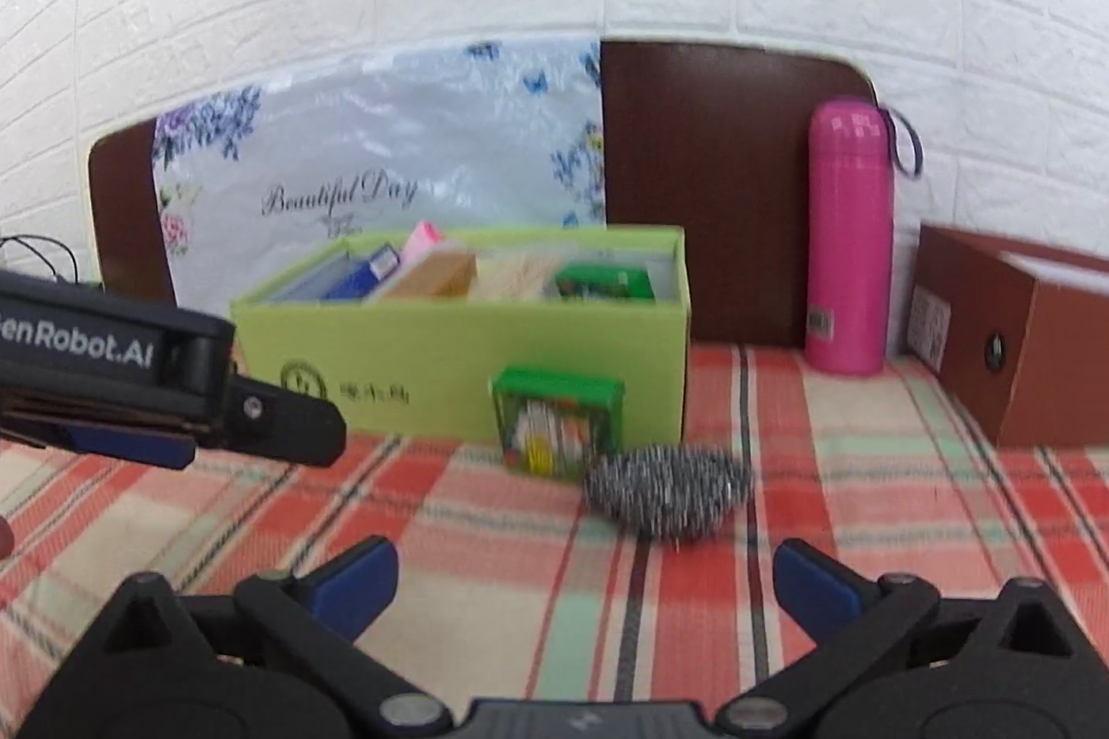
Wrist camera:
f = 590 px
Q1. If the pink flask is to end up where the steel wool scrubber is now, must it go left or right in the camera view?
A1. left

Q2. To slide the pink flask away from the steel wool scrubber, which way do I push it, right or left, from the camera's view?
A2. right

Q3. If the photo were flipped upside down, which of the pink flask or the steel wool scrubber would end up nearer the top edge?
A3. the steel wool scrubber

